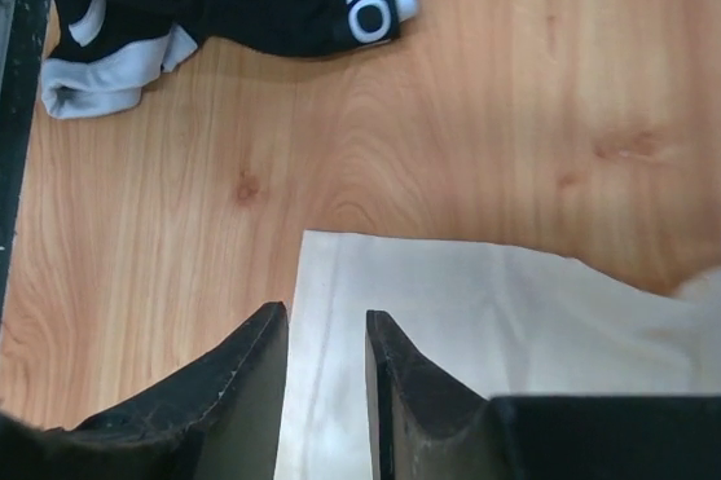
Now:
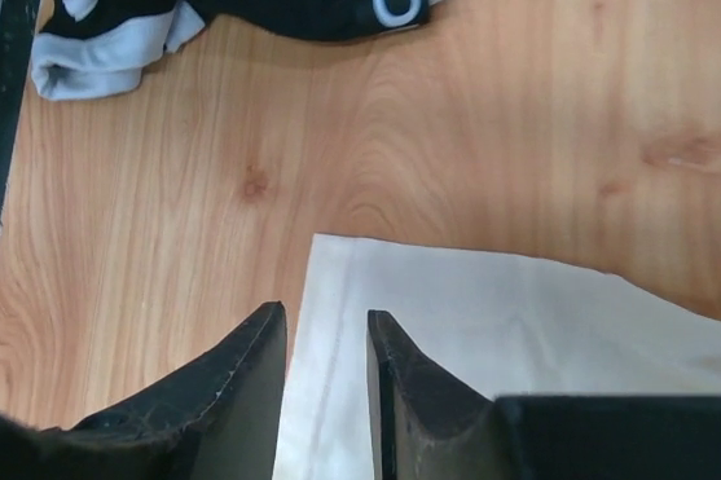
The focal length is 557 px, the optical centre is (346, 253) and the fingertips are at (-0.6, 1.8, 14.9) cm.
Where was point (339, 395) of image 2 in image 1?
[332, 376]
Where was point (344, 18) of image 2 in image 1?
[323, 36]
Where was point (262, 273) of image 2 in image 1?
[256, 269]
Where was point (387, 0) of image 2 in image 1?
[361, 19]
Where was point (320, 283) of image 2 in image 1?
[310, 276]
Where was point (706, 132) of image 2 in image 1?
[650, 126]
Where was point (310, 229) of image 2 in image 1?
[299, 227]
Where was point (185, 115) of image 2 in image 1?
[182, 129]
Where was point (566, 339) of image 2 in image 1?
[533, 318]
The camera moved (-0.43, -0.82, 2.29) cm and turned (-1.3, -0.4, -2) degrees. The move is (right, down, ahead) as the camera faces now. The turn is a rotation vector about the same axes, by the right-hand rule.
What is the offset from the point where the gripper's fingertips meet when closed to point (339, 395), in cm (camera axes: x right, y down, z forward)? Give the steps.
Same point in image 1: (332, 376)
Lens distortion: small
Corrected for the turn = (332, 376) rotated by (1.3, 0.4, 2) degrees = (332, 362)
Disparity in y = 362 − 395 = -33 px
Pixels from centre = 362 − 253 = 109 px
Depth = (focal length × move down − pixels from centre × move ahead) / disparity = (557 × (-0.82) − 109 × 2.29) / (-33) = (-456.74 − 249.61) / (-33) = -706.35 / (-33) = 21.4 cm
Right of the camera = (x − centre x) × depth / focal length = (339 − 346) × 21.4 / 557 = -0.3 cm
Down from the camera = (y − centre y) × depth / focal length = (395 − 253) × 21.4 / 557 = 5.5 cm
Offset = (right, down, depth) − fingertips = (-0.3, 5.5, 21.4) − (-0.6, 1.8, 14.9) = (0.3, 3.7, 6.5) cm
Is that point where the fingertips would close? no
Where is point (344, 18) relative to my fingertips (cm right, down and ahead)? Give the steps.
Same point in image 1: (323, 36)
Lens distortion: small
Corrected for the turn = (323, 36) rotated by (1.3, 0.4, 2) degrees = (335, 21)
Disparity in x = 335 − 344 = -9 px, too small to triangulate
Depth ≈ 21.9 cm
Right of the camera = (x − centre x) × depth / focal length = (344 − 346) × 21.9 / 557 = -0.1 cm
Down from the camera = (y − centre y) × depth / focal length = (18 − 253) × 21.9 / 557 = -9.2 cm
Offset = (right, down, depth) − fingertips = (-0.1, -9.2, 21.9) − (-0.6, 1.8, 14.9) = (0.5, -11.0, 7.0) cm
Is that point where the fingertips would close? no
